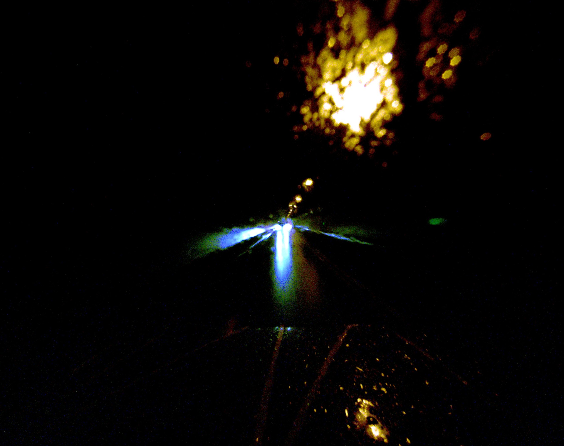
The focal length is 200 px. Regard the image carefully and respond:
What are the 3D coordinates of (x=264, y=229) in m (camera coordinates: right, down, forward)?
(-3.18, 0.74, 33.30)

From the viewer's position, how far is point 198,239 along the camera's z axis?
803 cm

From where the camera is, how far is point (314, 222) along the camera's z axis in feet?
148

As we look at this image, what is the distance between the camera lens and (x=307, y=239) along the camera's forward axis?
67.9 ft

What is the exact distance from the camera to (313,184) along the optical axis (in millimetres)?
16672

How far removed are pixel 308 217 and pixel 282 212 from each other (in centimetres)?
1357

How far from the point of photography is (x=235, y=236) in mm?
14039

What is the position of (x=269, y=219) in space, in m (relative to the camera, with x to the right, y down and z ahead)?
(-3.28, -1.32, 49.11)

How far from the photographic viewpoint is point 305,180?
1523 centimetres

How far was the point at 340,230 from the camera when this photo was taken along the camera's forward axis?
2402cm

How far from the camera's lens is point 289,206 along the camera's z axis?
127ft

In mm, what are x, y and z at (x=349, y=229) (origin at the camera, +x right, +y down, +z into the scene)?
(6927, 446, 20643)

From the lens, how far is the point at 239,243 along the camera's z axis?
14681 mm

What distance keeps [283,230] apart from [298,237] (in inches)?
667
